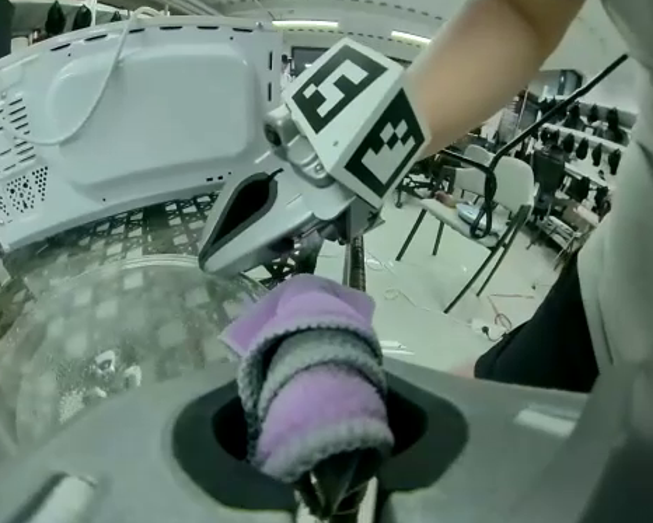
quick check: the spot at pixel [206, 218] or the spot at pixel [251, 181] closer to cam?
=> the spot at pixel [251, 181]
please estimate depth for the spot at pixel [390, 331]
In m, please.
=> 0.963 meters
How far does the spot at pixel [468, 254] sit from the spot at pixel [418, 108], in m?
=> 1.838 meters
